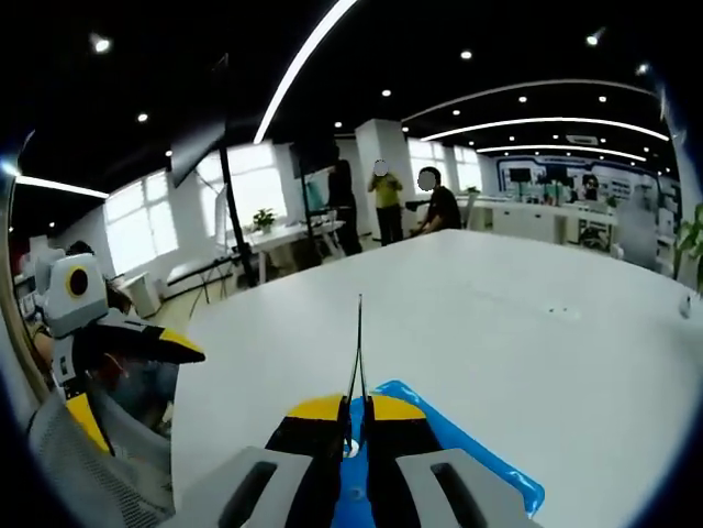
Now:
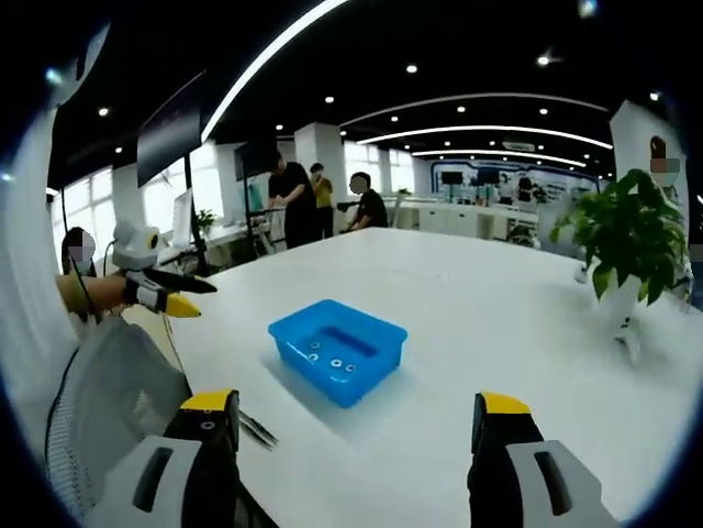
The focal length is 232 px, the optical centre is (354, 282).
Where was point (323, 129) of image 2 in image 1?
[384, 125]
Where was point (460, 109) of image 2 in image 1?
[522, 99]
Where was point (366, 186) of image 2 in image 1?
[435, 183]
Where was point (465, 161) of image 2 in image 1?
[530, 157]
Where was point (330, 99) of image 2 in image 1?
[387, 92]
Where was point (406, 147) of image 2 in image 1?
[471, 144]
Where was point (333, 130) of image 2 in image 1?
[395, 126]
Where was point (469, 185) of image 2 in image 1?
[536, 183]
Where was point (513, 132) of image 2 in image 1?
[575, 124]
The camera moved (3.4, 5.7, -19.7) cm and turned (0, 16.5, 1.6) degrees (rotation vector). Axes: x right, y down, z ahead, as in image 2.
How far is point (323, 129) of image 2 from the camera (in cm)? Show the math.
In image 1: (384, 125)
Lens distortion: too large to triangulate
Depth by eye ≈ 361.6 cm
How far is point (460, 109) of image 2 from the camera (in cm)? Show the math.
In image 1: (522, 99)
Lens distortion: too large to triangulate
Depth by eye ≈ 297.4 cm
